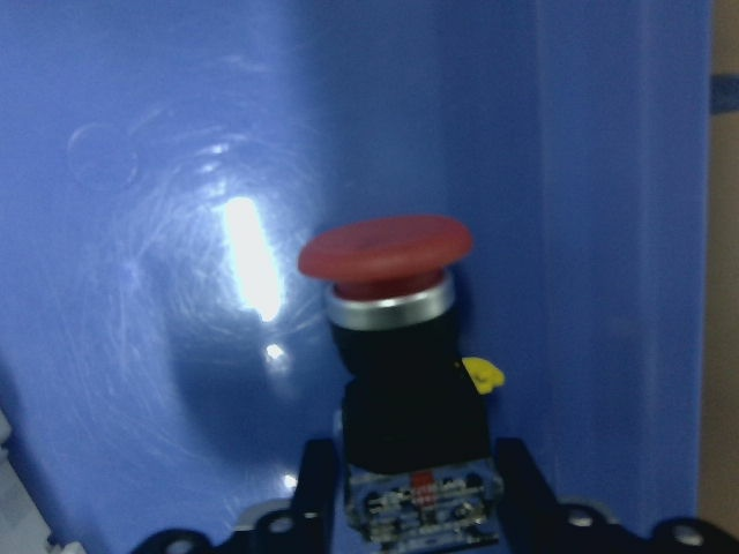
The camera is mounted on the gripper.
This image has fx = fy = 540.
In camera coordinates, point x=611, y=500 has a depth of 5.6 in.
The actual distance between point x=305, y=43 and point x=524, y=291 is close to 3.3 in.
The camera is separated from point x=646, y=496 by 5.3 in.
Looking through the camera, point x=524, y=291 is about 5.7 in away.
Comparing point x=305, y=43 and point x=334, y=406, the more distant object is point x=334, y=406.
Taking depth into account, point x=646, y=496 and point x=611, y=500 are 0.4 in apart.
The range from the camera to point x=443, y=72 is 5.1 in.
